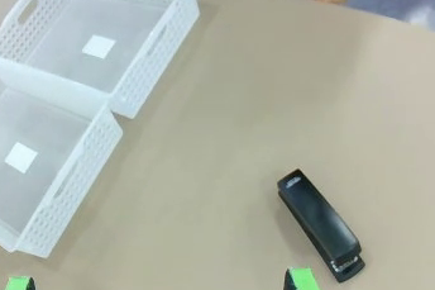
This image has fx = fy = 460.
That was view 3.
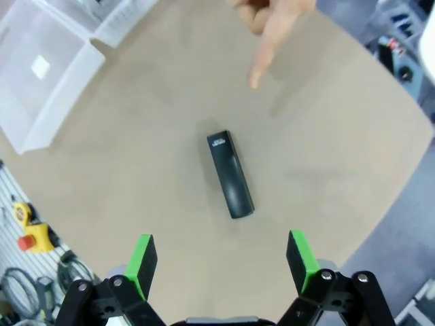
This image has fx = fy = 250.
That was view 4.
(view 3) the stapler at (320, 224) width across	34 mm
